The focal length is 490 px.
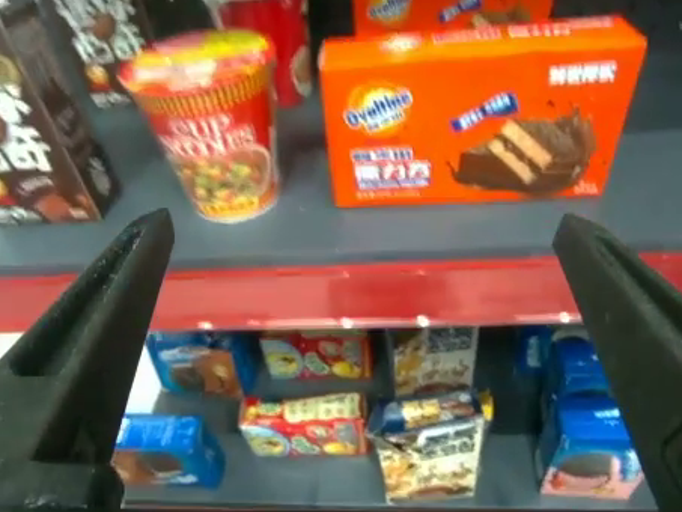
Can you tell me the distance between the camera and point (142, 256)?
3.97 inches

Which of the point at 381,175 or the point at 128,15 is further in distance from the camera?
the point at 128,15

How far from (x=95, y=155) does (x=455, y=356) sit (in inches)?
18.23

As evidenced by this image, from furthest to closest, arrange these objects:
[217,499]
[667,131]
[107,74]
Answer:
[217,499], [107,74], [667,131]

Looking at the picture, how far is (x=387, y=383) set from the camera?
69.6cm

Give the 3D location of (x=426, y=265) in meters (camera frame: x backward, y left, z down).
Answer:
(-0.300, -0.051, 0.006)

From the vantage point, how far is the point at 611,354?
0.329 ft

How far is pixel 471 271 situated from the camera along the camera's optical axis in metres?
0.29

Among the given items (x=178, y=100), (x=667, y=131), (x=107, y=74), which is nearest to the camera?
(x=178, y=100)

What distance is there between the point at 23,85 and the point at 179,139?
0.10 metres

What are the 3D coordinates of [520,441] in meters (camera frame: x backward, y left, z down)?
(-0.619, -0.221, 0.231)

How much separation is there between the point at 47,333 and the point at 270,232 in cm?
25.0

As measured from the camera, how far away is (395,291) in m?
0.30

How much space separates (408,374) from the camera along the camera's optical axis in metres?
0.64

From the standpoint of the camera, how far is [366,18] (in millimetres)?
448

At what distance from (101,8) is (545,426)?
24.36 inches

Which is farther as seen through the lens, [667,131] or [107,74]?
[107,74]

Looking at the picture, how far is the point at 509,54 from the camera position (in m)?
0.27

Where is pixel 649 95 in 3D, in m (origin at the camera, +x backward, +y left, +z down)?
(-0.420, -0.257, -0.134)

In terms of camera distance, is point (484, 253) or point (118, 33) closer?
point (484, 253)

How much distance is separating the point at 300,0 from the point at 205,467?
51.7 centimetres

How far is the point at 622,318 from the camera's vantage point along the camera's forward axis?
9.7cm

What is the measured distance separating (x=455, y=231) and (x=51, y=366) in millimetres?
266
